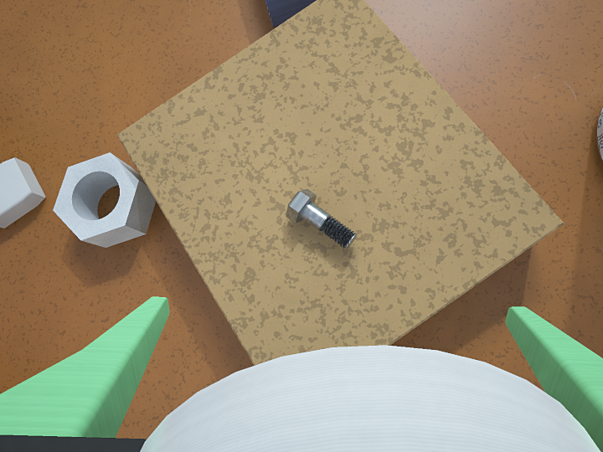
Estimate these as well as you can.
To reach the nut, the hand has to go left.
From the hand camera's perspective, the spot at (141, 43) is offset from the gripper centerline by 6.3cm up.
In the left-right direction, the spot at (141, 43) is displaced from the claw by 10.4cm to the left.
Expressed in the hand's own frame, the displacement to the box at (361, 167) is 1.4cm to the right, 1.8cm up and 7.5cm forward.
